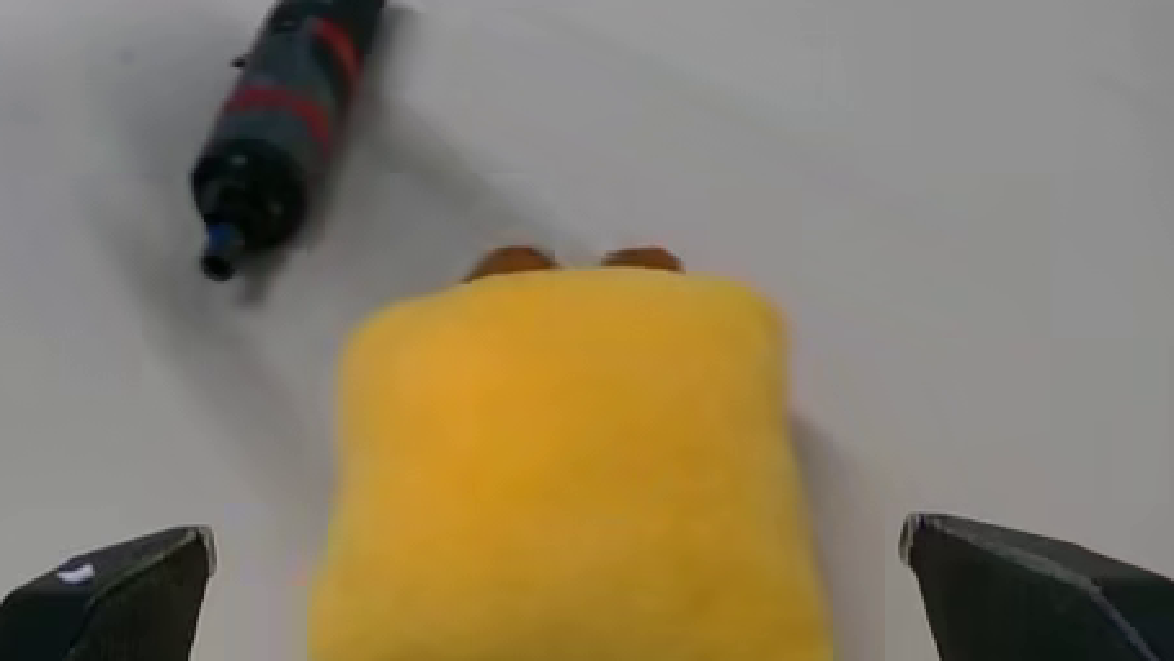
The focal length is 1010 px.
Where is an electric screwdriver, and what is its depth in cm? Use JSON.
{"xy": [287, 94], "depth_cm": 30.0}
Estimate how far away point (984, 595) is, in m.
0.088
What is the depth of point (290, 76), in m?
0.306
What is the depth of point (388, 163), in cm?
31.2
